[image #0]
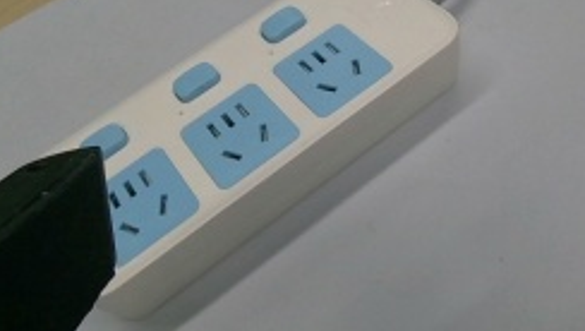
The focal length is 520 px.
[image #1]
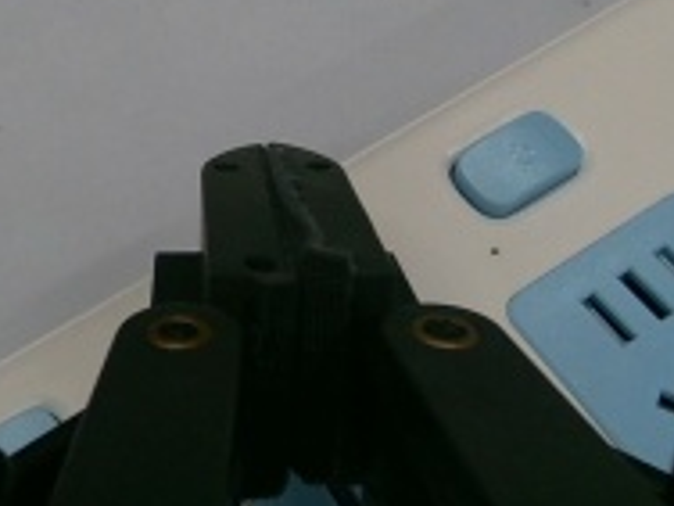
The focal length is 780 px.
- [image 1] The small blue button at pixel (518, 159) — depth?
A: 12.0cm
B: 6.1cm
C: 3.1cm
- A: 12.0cm
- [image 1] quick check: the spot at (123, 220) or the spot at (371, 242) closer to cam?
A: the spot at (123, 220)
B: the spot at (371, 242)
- B: the spot at (371, 242)
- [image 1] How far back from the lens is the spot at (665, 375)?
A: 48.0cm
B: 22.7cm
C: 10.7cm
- C: 10.7cm
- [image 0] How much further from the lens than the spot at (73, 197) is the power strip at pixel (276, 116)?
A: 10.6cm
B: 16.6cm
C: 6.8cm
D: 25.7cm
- A: 10.6cm
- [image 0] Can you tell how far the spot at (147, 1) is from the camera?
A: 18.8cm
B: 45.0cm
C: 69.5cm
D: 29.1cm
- D: 29.1cm
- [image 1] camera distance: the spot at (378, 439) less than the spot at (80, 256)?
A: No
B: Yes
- B: Yes
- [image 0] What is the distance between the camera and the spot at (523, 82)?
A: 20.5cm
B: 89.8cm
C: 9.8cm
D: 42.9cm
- A: 20.5cm
